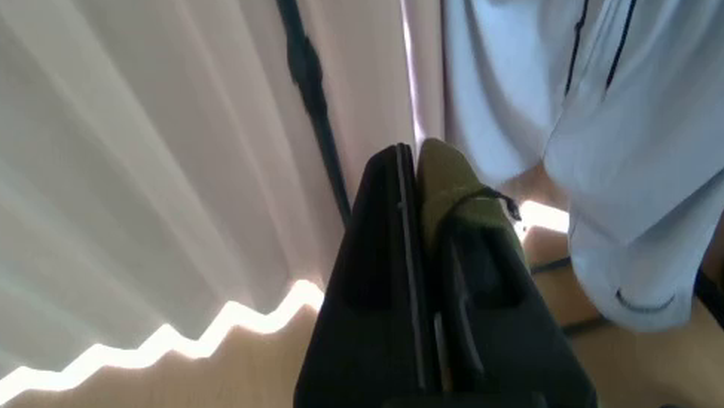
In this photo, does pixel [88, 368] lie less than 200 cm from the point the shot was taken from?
Yes
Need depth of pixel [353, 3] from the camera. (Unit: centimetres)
55.0 cm
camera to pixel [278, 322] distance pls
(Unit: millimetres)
1143 mm
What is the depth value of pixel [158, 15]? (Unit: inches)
20.8 in
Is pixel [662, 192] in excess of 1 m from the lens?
No
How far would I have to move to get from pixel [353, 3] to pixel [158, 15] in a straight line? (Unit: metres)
0.215 m
